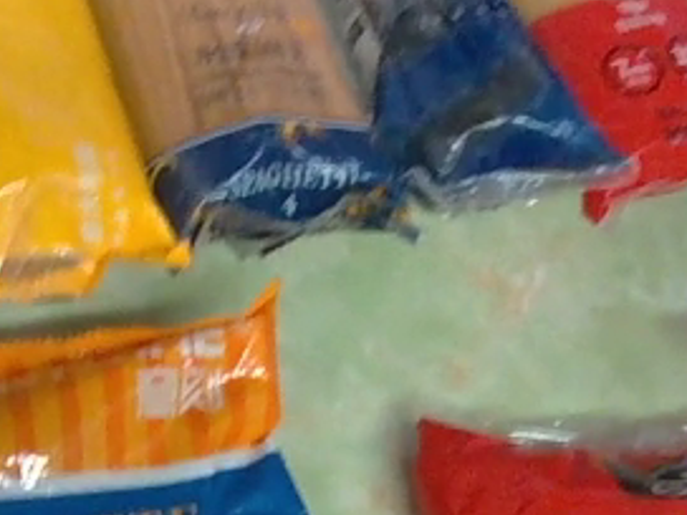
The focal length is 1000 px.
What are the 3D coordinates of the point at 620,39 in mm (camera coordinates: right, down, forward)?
(96, -75, 361)

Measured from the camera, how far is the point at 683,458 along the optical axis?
33.2 centimetres

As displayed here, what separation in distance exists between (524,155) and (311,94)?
6.9cm

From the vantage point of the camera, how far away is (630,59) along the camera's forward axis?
0.356 metres

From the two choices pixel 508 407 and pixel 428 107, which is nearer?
pixel 428 107

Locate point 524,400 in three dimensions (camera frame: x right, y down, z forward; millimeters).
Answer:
(69, 55, 377)

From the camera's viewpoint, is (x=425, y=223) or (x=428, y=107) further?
(x=425, y=223)

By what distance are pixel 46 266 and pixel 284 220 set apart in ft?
0.224

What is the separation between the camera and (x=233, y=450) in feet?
0.915

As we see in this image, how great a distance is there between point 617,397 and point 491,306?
62 millimetres

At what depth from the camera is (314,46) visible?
303 millimetres

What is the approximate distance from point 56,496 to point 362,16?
183mm

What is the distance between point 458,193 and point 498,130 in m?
0.022

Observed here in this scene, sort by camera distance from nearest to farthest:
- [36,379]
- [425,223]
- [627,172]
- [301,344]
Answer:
[36,379]
[627,172]
[301,344]
[425,223]

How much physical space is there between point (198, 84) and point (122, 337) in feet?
0.242

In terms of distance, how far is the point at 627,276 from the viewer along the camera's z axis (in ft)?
1.436

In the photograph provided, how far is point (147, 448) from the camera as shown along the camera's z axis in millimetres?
265

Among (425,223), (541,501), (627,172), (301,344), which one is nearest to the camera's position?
(541,501)

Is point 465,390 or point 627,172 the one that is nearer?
point 627,172

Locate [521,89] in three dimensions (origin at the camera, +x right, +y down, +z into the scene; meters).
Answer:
(0.053, -0.050, 0.310)

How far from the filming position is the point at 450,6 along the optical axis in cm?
32.8

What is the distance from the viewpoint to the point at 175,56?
11.18 inches

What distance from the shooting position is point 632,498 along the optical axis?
30.4 centimetres
